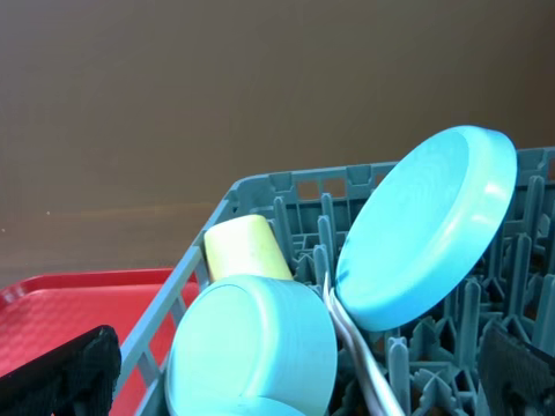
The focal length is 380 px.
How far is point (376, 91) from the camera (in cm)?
56.9
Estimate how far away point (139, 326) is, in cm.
24.2
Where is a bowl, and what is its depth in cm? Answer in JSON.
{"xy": [251, 340], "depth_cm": 20.7}
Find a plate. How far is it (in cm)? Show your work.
Pixel: (424, 225)
Edges: (353, 319), (498, 132)
Span in the image = sqrt((498 - 353)**2 + (319 - 132)**2) = 237 px
Real span ~ 16.5 cm
Distance from the camera = focal length * real span / span in the image = 380 * 16.5 / 237 = 26.5 cm
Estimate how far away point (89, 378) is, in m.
0.081
